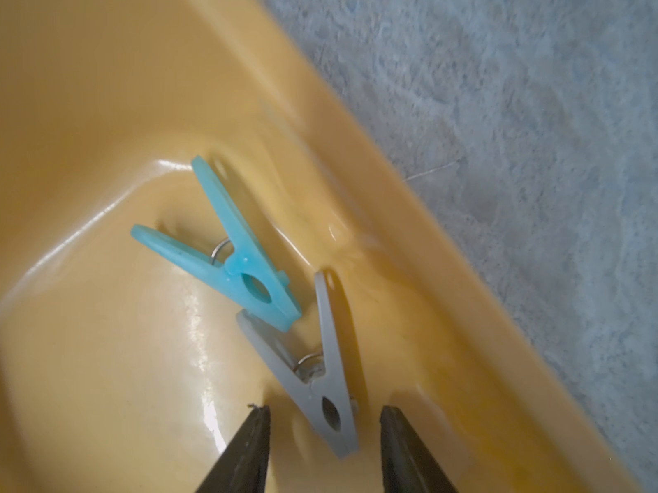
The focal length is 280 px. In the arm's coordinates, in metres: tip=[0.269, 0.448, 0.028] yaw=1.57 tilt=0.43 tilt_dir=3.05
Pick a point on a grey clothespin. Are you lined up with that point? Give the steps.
Grey clothespin: pixel (328, 384)
Where the gripper would land: (327, 417)
Offset right in the image ≈ 0.000 m
Offset up in the image ≈ 0.012 m
Image right, in the arm's axes = (cos(yaw), sin(yaw)) = (cos(1.57), sin(1.57)) = (0.001, 1.000)
Image up, in the arm's axes = (-sin(yaw), cos(yaw)) = (-1.000, 0.001)
Move = offset right * image right + offset up * image up = 0.000 * (0.001, 1.000) + 0.012 * (-1.000, 0.001) = (-0.012, 0.000) m
New position = tip + move = (0.269, 0.448) + (-0.012, 0.000) = (0.257, 0.448) m
Length of the move = sqrt((-0.012)^2 + 0.000^2) = 0.012 m
Lined up (within 0.02 m)? 0.012 < 0.02, so yes
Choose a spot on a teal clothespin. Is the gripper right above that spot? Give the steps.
Teal clothespin: pixel (240, 264)
Where the gripper would land: (327, 417)
Offset right in the image ≈ -0.027 m
Offset up in the image ≈ 0.049 m
Image right, in the arm's axes = (cos(yaw), sin(yaw)) = (cos(1.57), sin(1.57)) = (0.001, 1.000)
Image up, in the arm's axes = (-sin(yaw), cos(yaw)) = (-1.000, 0.001)
Move = offset right * image right + offset up * image up = -0.027 * (0.001, 1.000) + 0.049 * (-1.000, 0.001) = (-0.049, -0.027) m
New position = tip + move = (0.269, 0.448) + (-0.049, -0.027) = (0.220, 0.421) m
Length of the move = sqrt((-0.049)^2 + (-0.027)^2) = 0.056 m
Lined up (within 0.02 m)? 0.056 >= 0.02, so no
